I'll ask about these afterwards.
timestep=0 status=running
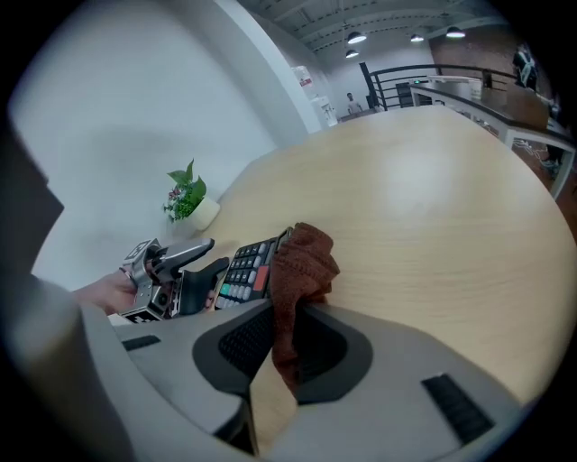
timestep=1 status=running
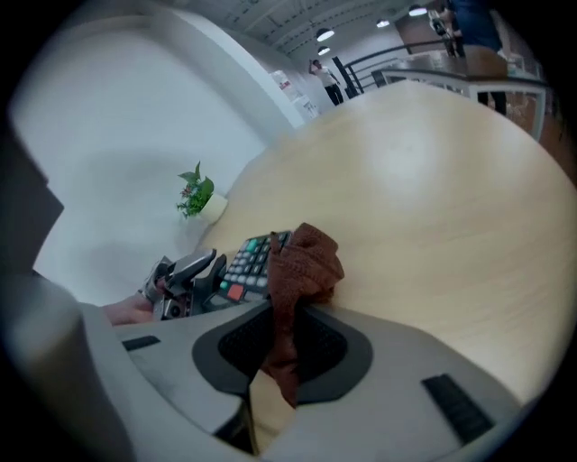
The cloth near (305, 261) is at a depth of 9.7 centimeters.
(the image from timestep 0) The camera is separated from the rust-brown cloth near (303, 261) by 9.7 centimeters.
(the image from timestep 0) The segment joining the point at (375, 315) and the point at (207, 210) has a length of 53.3 centimeters.
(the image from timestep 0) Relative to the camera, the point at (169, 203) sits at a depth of 37.2 centimeters.
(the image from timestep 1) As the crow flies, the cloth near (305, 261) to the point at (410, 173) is 18.2 centimeters.
